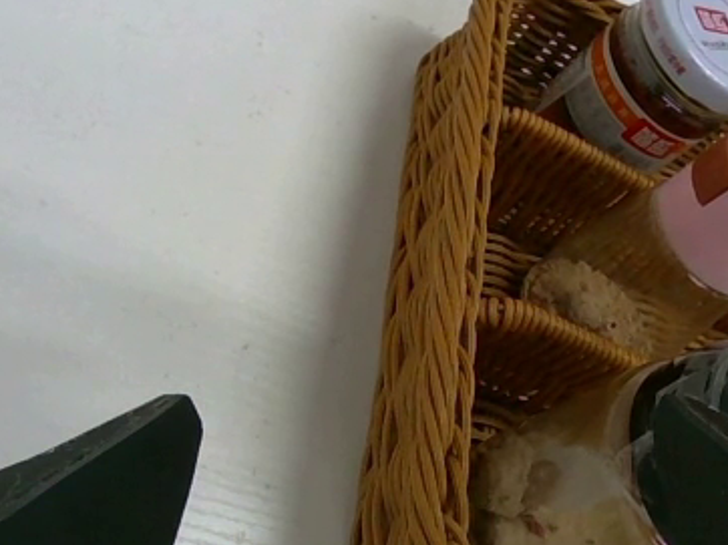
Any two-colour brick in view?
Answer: No
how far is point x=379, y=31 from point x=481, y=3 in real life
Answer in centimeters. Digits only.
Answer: 7
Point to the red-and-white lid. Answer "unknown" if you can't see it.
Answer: x=694, y=35
